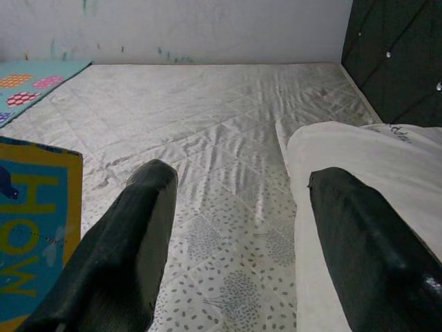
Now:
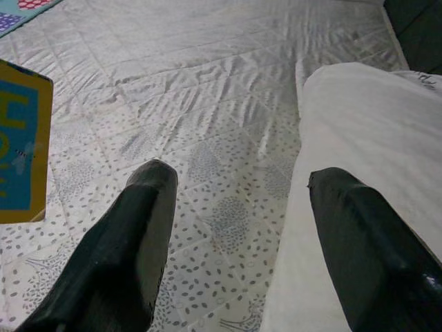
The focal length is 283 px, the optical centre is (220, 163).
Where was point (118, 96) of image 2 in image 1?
[109, 179]
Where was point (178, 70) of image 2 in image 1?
[165, 145]
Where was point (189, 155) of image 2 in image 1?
[187, 232]
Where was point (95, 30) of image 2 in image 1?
[82, 117]
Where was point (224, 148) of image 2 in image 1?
[221, 219]
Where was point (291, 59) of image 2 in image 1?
[270, 120]
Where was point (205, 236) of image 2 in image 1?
[216, 321]
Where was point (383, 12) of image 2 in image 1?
[342, 68]
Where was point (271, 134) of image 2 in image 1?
[264, 198]
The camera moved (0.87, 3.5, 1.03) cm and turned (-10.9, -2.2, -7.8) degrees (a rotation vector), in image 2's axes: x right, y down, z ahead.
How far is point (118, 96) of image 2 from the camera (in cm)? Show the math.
Match in image 1: (109, 179)
Lens distortion: small
Without the rotation = (109, 179) rotated by (10.9, 2.2, 7.8) degrees = (123, 111)
Disparity in y = 111 - 96 = 15 px
Pixels from centre = 111 - 163 = -52 px
Depth = (focal length * move down - pixels from centre * move ahead) / disparity = (283 * 3.5 - (-52) * 1.03) / 15 = (990.5 - (-53.56)) / 15 = 1044.06 / 15 = 69.6 cm
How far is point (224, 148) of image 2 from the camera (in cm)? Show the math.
Match in image 1: (221, 219)
Lens distortion: small
Without the rotation = (221, 219) rotated by (10.9, 2.2, 7.8) degrees = (228, 165)
Disparity in y = 165 - 148 = 17 px
Pixels from centre = 165 - 163 = 2 px
Depth = (focal length * move down - pixels from centre * move ahead) / disparity = (283 * 3.5 - 2 * 1.03) / 17 = (990.5 - 2.06) / 17 = 988.44 / 17 = 58.1 cm
